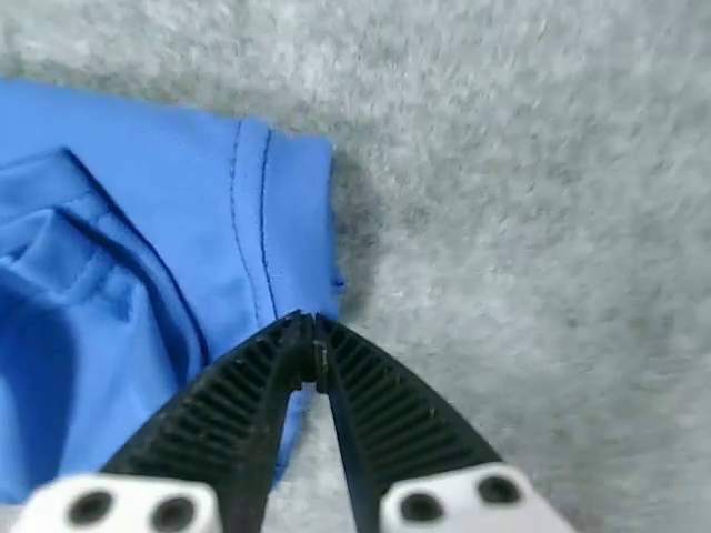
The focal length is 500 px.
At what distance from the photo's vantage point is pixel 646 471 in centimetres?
17.3

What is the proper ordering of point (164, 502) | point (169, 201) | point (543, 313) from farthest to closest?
point (543, 313)
point (169, 201)
point (164, 502)

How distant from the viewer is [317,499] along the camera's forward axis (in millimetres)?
174

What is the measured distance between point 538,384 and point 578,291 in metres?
0.033

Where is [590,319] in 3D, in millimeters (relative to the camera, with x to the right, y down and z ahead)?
(74, 18, 154)

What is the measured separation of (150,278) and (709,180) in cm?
15.6

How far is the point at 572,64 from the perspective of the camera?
132 mm

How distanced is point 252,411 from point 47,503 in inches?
1.39

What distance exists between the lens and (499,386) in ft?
0.529

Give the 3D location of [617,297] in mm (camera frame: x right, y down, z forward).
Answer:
(81, 11, 152)

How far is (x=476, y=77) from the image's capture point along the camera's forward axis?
13.2cm

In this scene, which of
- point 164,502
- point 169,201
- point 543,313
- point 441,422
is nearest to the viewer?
point 164,502

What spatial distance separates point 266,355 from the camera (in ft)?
0.364

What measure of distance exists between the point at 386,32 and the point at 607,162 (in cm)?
7.0

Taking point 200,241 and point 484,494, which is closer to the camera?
point 484,494

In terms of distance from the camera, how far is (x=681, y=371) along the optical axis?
16.1cm

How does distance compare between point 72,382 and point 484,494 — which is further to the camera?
point 72,382

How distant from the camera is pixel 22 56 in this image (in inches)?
5.08

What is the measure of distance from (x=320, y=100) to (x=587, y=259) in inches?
3.52

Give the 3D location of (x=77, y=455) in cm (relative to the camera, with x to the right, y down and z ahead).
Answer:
(-7.3, 5.3, 13.6)

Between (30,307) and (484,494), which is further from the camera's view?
(30,307)

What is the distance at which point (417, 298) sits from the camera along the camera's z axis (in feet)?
0.497

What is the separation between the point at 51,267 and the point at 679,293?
17.4cm
